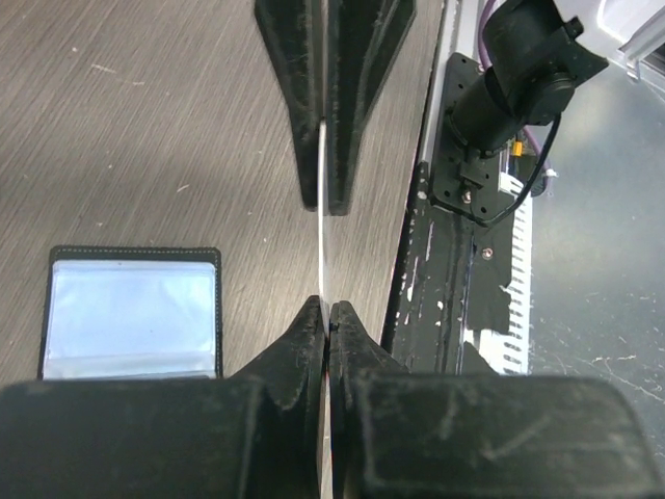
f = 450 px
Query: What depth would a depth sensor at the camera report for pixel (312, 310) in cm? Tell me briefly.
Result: Depth: 12.8 centimetres.
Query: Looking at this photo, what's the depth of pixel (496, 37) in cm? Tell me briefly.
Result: Roughly 35.7 centimetres from the viewpoint.
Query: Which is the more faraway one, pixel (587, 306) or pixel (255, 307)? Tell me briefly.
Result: The farther one is pixel (587, 306).
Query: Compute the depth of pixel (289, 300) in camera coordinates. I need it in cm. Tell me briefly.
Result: Maybe 32.6 centimetres.
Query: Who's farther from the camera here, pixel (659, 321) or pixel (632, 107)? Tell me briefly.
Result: Pixel (632, 107) is deeper.
